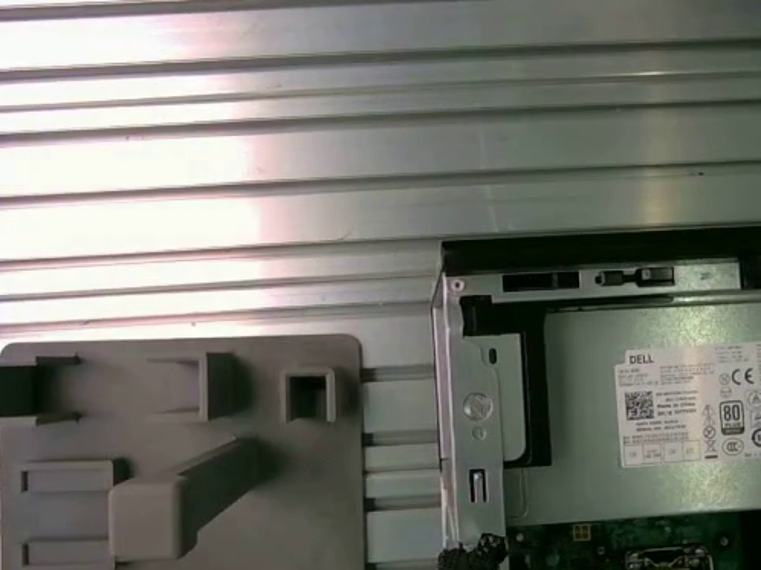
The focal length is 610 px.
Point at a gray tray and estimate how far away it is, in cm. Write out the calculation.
Pixel: (309, 498)
Opposite edges: (1, 521), (364, 511)
Span in pixels = sqrt((364 - 1)**2 + (521 - 511)**2) = 363 px
Real span ~ 21.8 cm
Distance = focal length * real span / span in pixels = 610 * 21.8 / 363 = 36.6 cm
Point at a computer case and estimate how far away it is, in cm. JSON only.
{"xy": [469, 408], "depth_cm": 20.4}
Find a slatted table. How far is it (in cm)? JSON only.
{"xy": [404, 116], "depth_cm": 38.0}
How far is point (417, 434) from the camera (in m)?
0.373
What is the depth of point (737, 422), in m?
0.219
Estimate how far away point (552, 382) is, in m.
0.217
